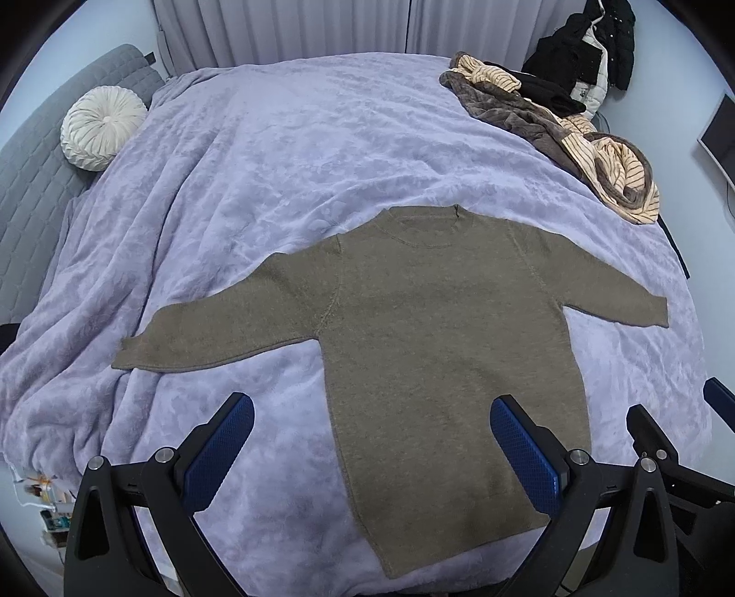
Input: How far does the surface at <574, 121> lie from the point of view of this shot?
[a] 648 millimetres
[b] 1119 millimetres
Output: [a] 648 millimetres
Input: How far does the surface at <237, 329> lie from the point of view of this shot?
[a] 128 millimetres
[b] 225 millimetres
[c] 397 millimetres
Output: [c] 397 millimetres
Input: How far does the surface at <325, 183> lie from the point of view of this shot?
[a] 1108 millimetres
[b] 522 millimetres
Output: [b] 522 millimetres
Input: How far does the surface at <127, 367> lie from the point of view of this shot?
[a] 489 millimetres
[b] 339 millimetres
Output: [b] 339 millimetres
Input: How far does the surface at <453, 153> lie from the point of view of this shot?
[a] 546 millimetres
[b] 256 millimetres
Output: [a] 546 millimetres
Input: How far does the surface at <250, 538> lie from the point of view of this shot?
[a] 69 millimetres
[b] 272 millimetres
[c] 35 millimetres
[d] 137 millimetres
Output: [b] 272 millimetres
